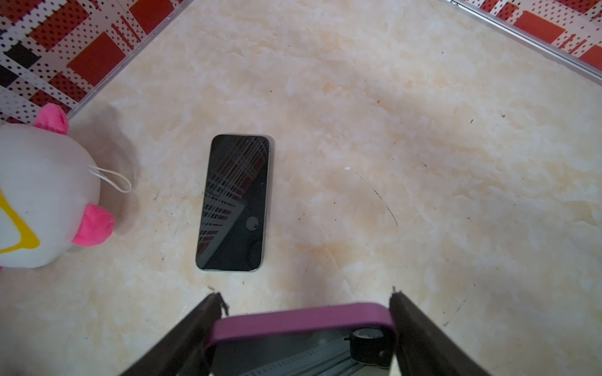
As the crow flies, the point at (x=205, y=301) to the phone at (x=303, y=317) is 4.5 centimetres.
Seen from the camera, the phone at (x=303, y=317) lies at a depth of 7.6 centimetres.
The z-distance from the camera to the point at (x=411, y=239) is 24.7 centimetres.
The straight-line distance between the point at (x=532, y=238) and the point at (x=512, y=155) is 10.1 centimetres.
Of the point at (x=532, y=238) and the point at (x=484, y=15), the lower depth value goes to the point at (x=532, y=238).
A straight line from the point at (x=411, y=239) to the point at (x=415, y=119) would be 15.0 centimetres long.
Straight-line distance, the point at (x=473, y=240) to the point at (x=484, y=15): 37.5 centimetres.
